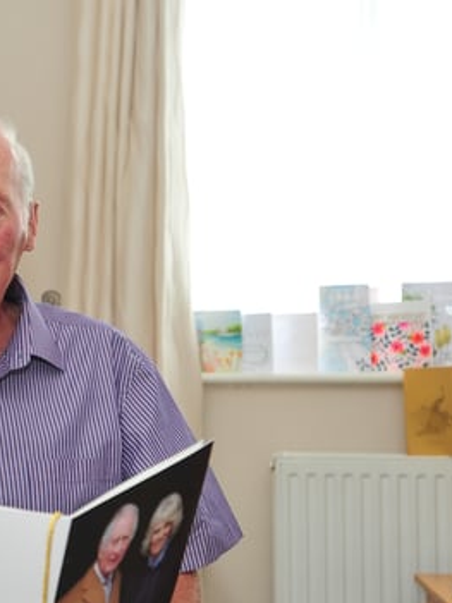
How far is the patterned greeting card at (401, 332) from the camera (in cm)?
258.2
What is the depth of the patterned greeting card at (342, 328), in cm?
261.3
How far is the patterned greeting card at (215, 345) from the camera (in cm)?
267.6
